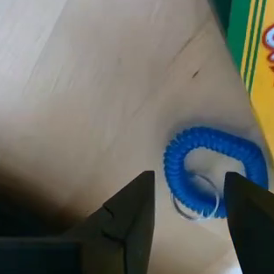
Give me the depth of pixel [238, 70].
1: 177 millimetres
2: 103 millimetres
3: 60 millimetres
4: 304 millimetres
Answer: 2
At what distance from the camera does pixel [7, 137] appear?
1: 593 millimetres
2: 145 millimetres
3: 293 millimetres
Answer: 2
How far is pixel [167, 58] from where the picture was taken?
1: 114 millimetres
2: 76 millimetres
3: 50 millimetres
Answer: 1
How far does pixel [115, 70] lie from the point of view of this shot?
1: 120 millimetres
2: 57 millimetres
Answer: 1
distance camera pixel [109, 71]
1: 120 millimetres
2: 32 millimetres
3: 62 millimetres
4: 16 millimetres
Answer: 1
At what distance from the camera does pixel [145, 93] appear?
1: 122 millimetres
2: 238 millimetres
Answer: 1
